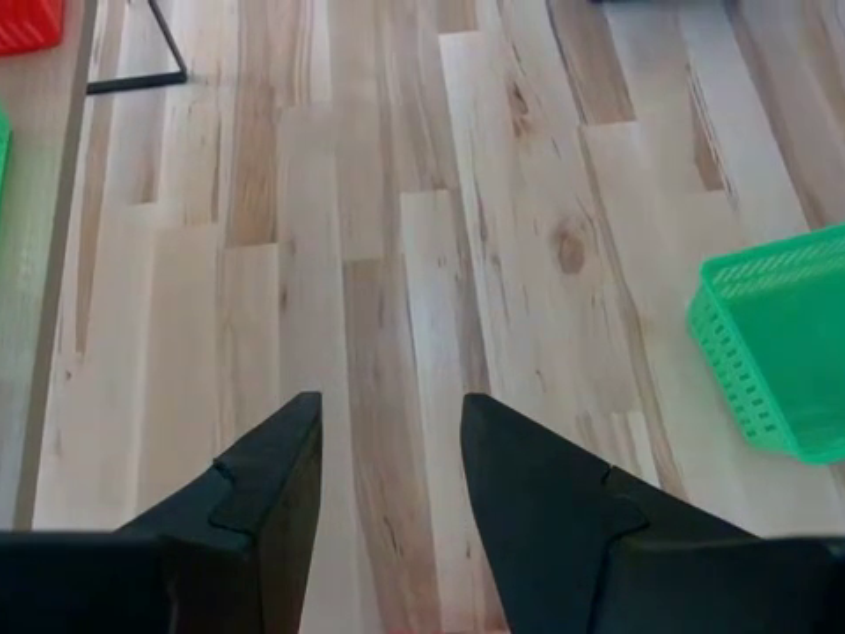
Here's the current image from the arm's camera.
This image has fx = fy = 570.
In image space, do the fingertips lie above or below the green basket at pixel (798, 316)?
below
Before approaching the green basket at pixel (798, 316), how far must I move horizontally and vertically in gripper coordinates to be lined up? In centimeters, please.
26.5 right and 6.0 down
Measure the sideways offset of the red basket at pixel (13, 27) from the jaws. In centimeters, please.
17.7 left
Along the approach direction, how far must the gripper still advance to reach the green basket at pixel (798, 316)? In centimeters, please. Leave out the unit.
23.3
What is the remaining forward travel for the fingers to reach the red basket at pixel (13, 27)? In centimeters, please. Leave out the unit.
21.3
